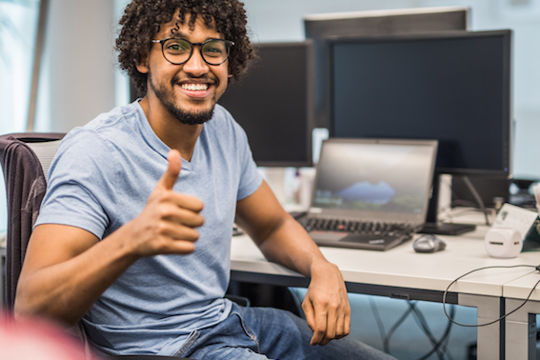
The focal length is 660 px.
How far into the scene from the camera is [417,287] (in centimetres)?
137

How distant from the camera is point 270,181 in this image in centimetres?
249

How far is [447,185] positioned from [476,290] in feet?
3.72

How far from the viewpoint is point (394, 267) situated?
146cm

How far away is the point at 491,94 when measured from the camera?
187 cm

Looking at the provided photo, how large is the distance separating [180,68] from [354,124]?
84 cm

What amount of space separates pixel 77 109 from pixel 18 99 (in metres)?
0.50

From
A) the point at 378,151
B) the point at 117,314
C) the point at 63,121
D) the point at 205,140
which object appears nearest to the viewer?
the point at 117,314

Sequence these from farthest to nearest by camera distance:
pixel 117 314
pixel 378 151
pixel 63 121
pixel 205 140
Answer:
1. pixel 63 121
2. pixel 378 151
3. pixel 205 140
4. pixel 117 314

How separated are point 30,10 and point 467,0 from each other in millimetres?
3109

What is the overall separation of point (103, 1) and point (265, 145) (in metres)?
2.66

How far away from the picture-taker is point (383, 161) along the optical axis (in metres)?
1.92

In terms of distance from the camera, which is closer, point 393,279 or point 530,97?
point 393,279

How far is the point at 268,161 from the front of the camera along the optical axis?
6.74 feet

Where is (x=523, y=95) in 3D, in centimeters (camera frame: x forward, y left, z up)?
(472, -180, 60)

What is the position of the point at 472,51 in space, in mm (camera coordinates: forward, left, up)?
(1884, -576, 364)

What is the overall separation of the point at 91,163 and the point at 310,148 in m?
0.95

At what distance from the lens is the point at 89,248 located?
1.09 meters

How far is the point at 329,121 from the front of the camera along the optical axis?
6.92 ft

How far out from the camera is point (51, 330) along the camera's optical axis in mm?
224

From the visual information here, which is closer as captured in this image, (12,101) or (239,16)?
(239,16)

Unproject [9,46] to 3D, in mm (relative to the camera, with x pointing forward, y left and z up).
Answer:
(4398, 1729, 887)

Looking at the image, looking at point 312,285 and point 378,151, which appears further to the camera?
point 378,151
